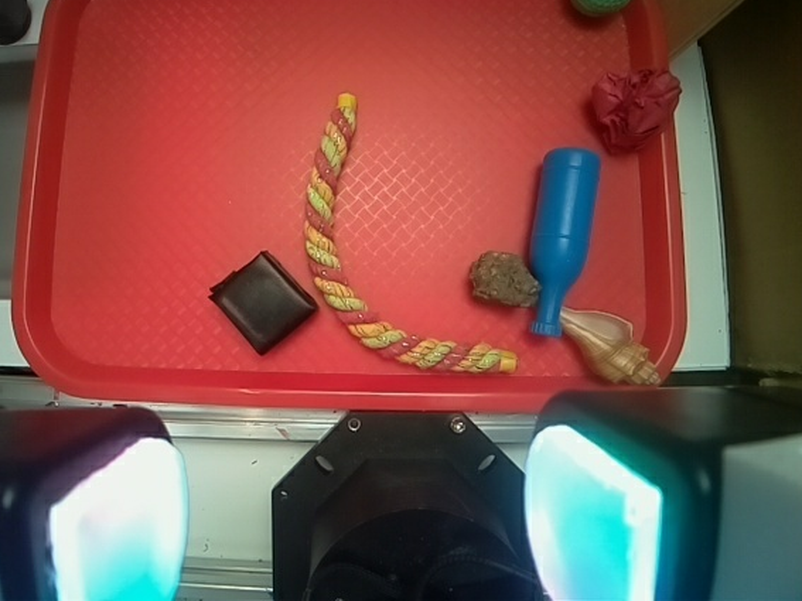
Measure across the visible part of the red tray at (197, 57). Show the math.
Physical size ≈ 41.7 cm
Opposite edges: (25, 166), (677, 177)
Size in pixels = √((677 - 25)² + (177 - 166)²) = 652 px
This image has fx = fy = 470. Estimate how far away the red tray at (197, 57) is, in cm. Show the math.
Depth = focal length × physical size / size in pixels = 470 × 41.7 / 652 = 30.1 cm
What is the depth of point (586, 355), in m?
0.277
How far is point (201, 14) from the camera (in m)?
0.314
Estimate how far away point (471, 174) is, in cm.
29.6
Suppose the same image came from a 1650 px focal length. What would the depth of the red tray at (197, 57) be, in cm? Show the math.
Depth = focal length × physical size / size in pixels = 1650 × 41.7 / 652 = 105.5 cm
